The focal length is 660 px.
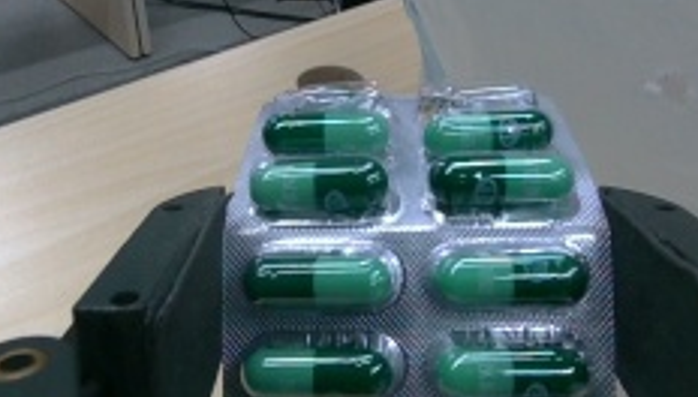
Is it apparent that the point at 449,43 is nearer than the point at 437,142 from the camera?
No

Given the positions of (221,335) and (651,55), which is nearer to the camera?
(221,335)

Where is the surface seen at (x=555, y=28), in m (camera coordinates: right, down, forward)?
(0.057, -0.047, 0.178)

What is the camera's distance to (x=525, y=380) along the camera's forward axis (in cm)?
8.6

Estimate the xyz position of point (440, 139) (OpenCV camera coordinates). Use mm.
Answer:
(15, -10, 107)

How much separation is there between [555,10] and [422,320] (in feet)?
0.385

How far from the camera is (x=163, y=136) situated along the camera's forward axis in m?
0.405

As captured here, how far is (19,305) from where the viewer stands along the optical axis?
30.2cm

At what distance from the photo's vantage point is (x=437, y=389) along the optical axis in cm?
8.9

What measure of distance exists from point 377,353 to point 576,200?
1.45 inches

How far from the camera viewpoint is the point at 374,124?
10.8cm

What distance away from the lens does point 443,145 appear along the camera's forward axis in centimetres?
10.7

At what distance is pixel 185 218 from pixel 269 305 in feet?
0.055

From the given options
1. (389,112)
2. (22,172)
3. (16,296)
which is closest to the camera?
(389,112)

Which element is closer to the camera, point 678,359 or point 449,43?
point 678,359

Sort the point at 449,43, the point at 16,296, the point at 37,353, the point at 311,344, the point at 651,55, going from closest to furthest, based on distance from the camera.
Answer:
1. the point at 37,353
2. the point at 311,344
3. the point at 651,55
4. the point at 449,43
5. the point at 16,296

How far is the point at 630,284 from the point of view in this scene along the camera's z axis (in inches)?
3.44

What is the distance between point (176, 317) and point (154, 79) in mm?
408

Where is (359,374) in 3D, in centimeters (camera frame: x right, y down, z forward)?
(0.1, 2.3, 8.7)

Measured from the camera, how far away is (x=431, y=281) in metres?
0.091

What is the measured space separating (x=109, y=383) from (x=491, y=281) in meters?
0.049

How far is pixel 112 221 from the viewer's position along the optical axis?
34.7 cm
